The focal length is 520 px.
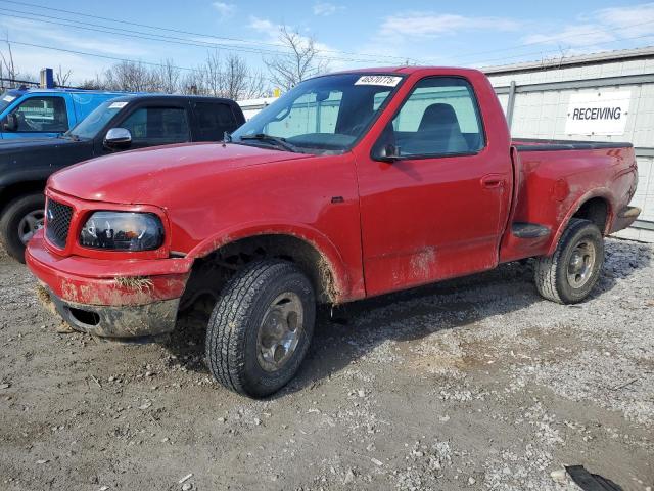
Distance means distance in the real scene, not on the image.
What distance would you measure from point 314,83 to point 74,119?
5380 mm

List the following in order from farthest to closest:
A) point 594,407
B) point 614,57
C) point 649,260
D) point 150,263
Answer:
point 614,57
point 649,260
point 594,407
point 150,263

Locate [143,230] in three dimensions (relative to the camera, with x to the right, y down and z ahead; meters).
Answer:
(-0.94, -0.08, 2.65)

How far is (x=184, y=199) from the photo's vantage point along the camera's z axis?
2693 millimetres

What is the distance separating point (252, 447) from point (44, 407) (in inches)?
51.2

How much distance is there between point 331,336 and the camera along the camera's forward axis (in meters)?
4.11

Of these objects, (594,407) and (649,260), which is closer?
(594,407)

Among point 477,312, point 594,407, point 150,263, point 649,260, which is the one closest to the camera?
point 150,263

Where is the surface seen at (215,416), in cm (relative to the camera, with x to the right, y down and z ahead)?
(-65, 99, 300)

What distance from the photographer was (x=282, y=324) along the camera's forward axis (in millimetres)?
3195

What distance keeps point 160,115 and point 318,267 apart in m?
4.39

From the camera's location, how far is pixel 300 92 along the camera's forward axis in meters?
4.23

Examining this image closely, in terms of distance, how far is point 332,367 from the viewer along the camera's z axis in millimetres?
3607

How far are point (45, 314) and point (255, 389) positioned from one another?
2343 millimetres

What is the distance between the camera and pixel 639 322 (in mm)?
4703

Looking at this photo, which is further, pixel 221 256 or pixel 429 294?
pixel 429 294

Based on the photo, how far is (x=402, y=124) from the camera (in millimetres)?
3674

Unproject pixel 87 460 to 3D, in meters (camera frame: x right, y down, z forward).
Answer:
(-1.20, 1.08, 2.60)

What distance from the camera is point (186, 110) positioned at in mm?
6887

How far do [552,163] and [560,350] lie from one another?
1.67 meters

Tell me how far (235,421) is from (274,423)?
0.22 meters

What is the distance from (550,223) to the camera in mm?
4664

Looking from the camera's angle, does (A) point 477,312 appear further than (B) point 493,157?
Yes
